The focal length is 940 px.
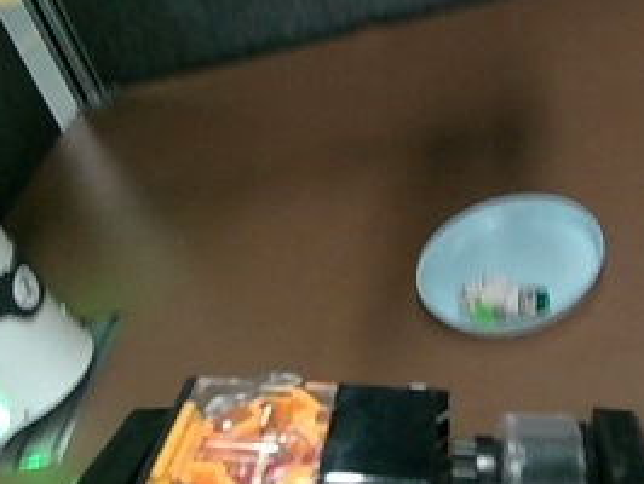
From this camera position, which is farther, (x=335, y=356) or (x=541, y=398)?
(x=335, y=356)

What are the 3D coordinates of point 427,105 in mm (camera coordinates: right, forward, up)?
(139, 1219, 180)

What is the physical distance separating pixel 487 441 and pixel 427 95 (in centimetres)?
112.8

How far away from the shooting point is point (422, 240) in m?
0.999

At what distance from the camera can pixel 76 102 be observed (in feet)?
5.251

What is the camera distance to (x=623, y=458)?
0.446 feet

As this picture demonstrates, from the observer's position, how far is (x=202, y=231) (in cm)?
116.4

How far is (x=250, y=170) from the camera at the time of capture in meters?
1.238

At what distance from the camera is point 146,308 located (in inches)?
42.33

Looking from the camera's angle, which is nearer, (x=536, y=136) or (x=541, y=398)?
(x=541, y=398)

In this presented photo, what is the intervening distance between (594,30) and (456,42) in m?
0.208

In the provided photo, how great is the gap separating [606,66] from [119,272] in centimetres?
64.7

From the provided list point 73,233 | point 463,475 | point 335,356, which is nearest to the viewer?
point 463,475

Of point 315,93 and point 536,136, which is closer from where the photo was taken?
point 536,136

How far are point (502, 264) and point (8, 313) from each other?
46.9 centimetres

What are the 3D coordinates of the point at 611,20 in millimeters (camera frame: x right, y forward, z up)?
(400, 1237, 305)

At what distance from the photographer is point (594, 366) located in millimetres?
785

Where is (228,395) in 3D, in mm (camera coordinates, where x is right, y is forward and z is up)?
(-14, 153, -23)

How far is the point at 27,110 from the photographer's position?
5.147 ft

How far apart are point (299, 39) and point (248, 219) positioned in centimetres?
48.5

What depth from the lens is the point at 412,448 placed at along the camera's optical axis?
142 millimetres

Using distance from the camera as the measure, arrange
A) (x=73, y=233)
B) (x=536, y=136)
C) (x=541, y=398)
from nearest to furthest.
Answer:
(x=541, y=398) → (x=536, y=136) → (x=73, y=233)

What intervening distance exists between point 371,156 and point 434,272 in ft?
0.925
